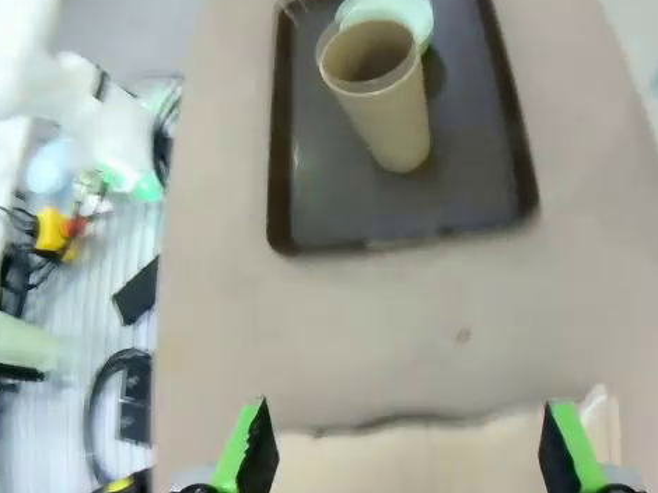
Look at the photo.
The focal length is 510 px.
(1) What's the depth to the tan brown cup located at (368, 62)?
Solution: 46.3cm
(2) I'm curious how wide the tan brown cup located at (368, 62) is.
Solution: 7.2cm
